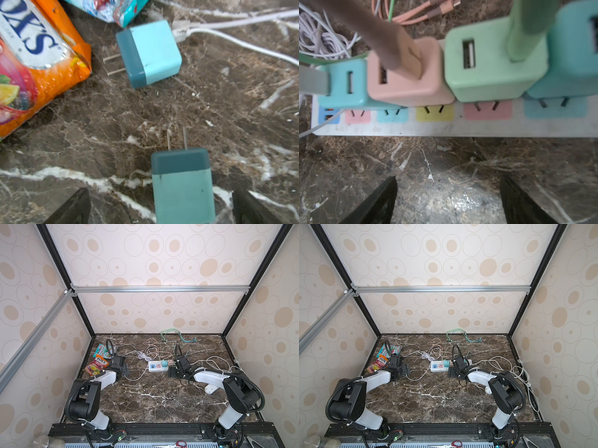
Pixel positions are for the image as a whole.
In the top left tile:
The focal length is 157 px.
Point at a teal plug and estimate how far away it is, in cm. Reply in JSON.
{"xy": [181, 186], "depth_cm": 10.4}
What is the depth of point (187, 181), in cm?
10.4
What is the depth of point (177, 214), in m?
0.10
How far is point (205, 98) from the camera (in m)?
0.14
